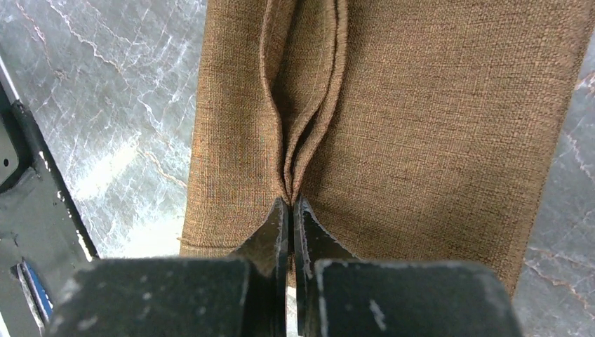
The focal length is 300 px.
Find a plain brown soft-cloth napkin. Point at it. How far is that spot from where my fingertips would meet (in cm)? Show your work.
Where the fingertips would meet: pixel (292, 203), depth ≈ 15.0 cm
Plain brown soft-cloth napkin: pixel (381, 104), depth ≈ 13.3 cm
Ahead = object depth − fingertip depth = 13.3 − 15.0 = -1.7 cm
Right of the fingertips ≈ 3.9 cm
Down from the fingertips ≈ -4.5 cm
Total distance = √(ahead² + right² + down²) = √((-1.7)² + 3.9² + (-4.5)²) = 6.2 cm
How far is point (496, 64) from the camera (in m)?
0.12
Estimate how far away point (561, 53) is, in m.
0.11
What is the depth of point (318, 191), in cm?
14.4
